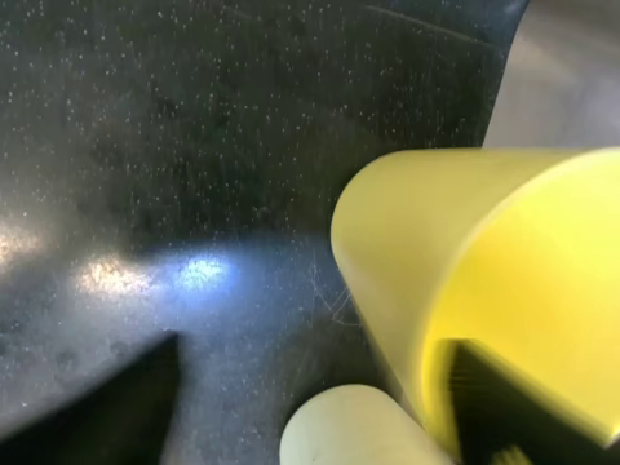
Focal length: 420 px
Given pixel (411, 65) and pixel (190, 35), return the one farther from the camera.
pixel (411, 65)
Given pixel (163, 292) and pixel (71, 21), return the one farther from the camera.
pixel (163, 292)
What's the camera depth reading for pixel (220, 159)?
139mm
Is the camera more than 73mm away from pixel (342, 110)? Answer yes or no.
yes
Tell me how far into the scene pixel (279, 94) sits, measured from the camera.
141mm
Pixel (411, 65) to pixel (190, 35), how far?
78mm
